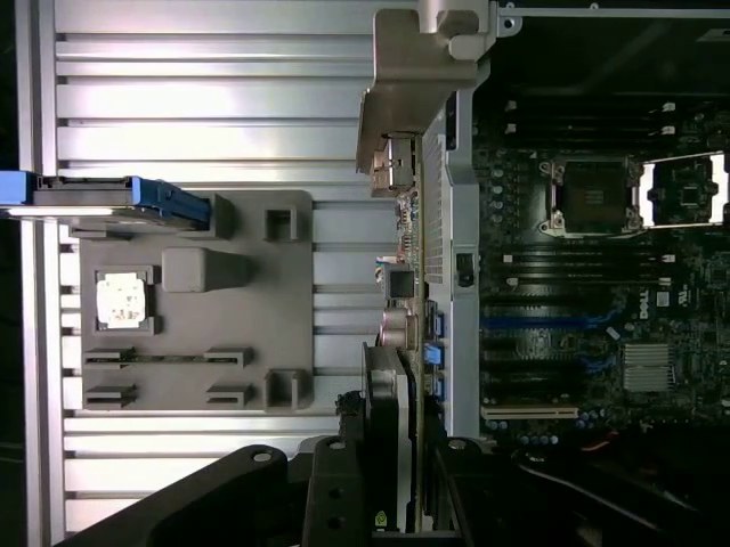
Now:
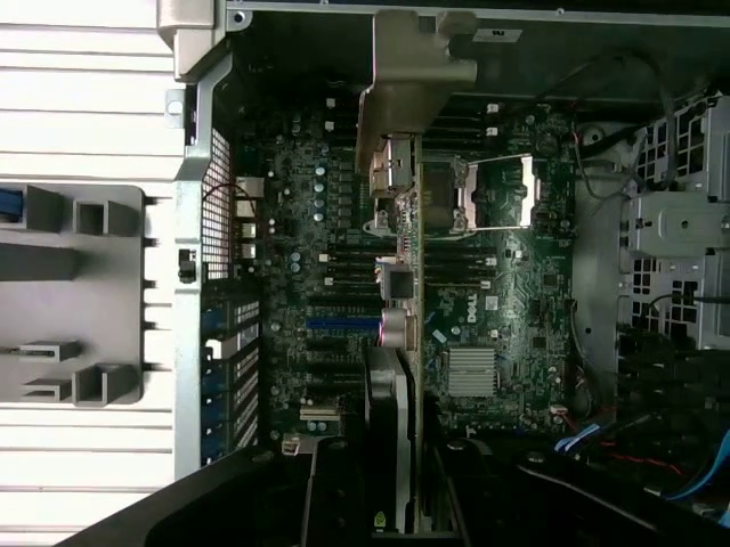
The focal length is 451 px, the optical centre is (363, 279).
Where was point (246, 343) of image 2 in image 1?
hidden
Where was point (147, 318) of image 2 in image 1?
[317, 323]
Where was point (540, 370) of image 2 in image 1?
[710, 364]
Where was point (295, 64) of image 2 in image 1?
[500, 67]
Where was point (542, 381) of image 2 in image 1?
[713, 374]
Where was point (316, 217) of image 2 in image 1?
[494, 218]
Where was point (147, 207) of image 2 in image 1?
[314, 212]
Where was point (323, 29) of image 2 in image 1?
[570, 33]
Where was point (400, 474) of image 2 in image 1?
moved
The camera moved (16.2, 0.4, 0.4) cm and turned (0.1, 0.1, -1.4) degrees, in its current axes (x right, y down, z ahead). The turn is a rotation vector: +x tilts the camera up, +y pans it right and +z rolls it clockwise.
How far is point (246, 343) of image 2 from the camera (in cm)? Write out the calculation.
In image 1: hidden, so can't triangulate
Depth ~ 35.8 cm
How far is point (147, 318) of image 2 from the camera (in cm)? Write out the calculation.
In image 1: (317, 323)
Lens distortion: small
Corrected for the turn = (317, 323) rotated by (-0.1, -0.1, 1.4) degrees = (315, 323)
Disparity in x = 315 - 147 = 168 px
Pixels from centre = 315 - 363 = -48 px
Depth = (focal length * move right - pixels from centre * move ahead) / disparity = (451 * 16.2 - (-48) * 0.4) / 168 = (7306.2 - (-19.2)) / 168 = 7325.4 / 168 = 43.6 cm
